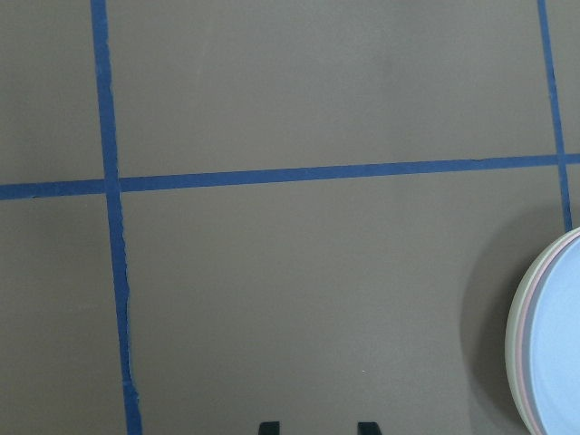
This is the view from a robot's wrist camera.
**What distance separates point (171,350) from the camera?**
approximately 30.0 centimetres

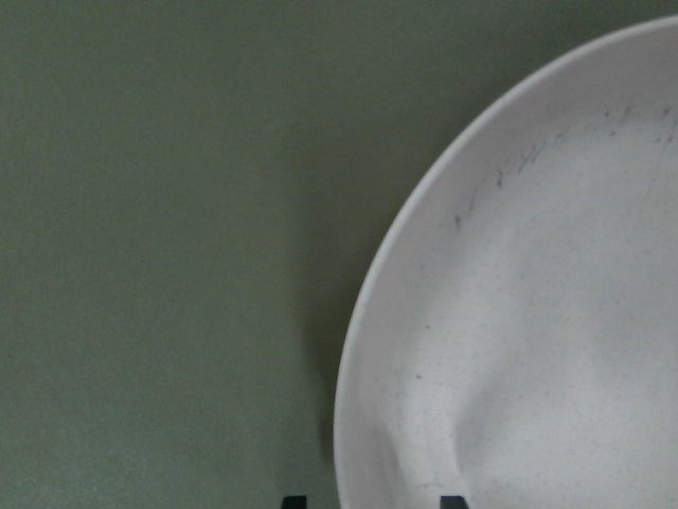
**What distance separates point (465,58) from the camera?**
approximately 15.8 centimetres

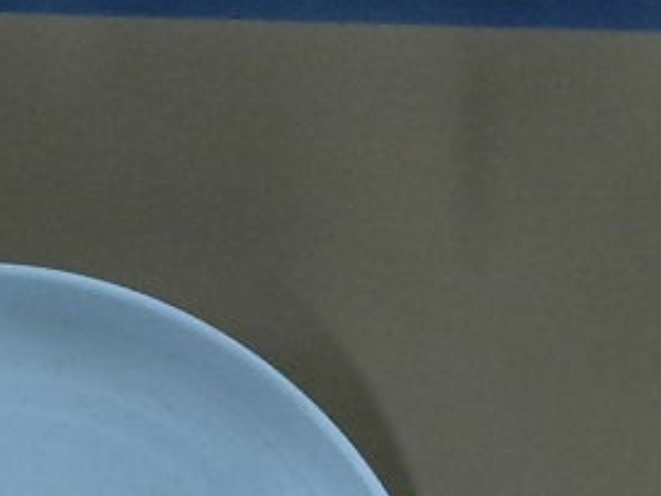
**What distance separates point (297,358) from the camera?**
approximately 29.1 centimetres

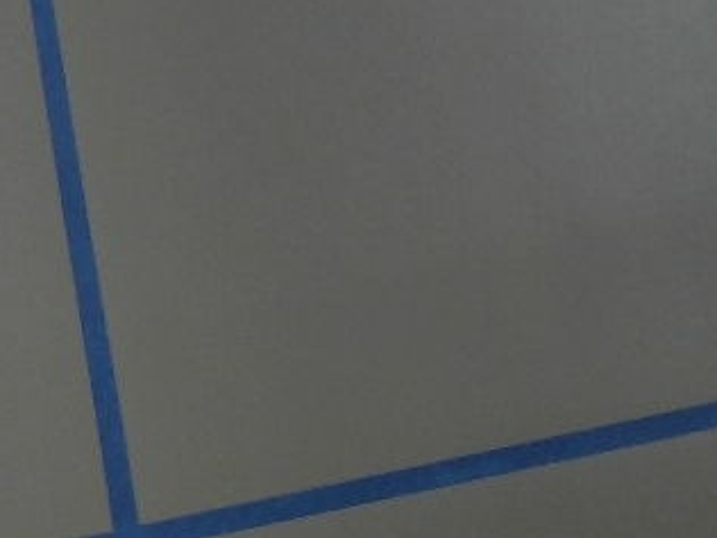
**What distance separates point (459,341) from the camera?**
approximately 41.5 centimetres

